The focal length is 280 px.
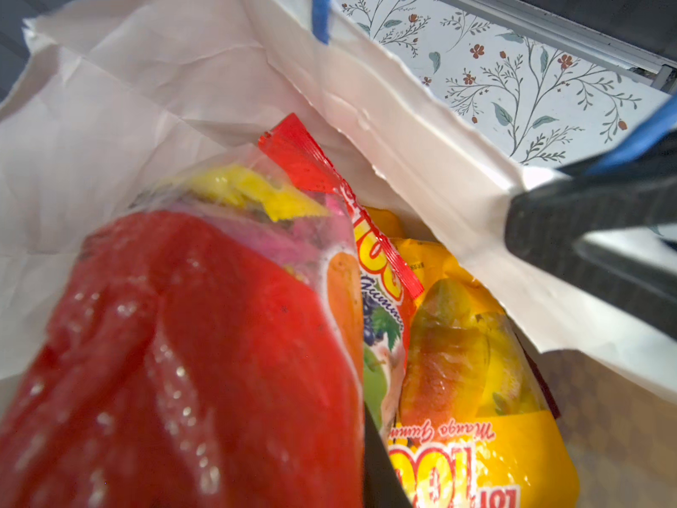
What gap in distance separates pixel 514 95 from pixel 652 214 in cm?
36.4

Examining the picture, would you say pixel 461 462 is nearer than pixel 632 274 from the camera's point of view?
No

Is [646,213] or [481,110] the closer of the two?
[646,213]

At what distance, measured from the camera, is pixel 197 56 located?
0.348 feet

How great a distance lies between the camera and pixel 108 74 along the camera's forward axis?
9.7 centimetres

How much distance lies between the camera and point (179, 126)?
0.394 feet

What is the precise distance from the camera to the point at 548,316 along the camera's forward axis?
0.09 metres

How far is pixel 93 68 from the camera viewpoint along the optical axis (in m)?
0.09

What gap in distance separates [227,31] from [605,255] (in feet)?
0.42

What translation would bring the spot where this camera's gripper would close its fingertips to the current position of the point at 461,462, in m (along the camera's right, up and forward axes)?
(0.064, -0.043, 0.046)

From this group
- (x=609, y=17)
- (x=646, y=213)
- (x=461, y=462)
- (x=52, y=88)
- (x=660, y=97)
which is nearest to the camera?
(x=646, y=213)

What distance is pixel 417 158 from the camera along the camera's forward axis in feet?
0.28

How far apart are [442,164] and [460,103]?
0.33 metres

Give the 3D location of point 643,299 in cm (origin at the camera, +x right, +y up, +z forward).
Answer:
(6.7, -0.9, 6.5)

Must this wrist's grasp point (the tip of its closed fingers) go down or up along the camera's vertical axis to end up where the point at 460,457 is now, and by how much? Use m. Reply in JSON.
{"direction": "down", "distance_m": 0.041}

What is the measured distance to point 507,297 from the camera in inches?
3.89

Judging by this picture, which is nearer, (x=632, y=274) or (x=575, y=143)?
(x=632, y=274)

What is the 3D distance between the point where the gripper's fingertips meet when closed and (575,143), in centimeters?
39.3

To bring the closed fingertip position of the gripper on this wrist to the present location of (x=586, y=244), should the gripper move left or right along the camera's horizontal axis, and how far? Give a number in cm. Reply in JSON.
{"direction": "right", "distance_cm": 6.1}

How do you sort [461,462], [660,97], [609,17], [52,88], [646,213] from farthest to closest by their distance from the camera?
1. [609,17]
2. [660,97]
3. [461,462]
4. [52,88]
5. [646,213]

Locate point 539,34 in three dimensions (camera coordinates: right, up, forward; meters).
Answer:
(0.246, 0.252, 0.359)

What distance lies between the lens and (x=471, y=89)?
35.5cm

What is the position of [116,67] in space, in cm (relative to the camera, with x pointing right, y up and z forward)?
(-7.8, 6.1, 9.7)

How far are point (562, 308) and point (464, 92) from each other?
0.35m

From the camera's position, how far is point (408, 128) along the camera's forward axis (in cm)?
8.2

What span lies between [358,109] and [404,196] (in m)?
0.03
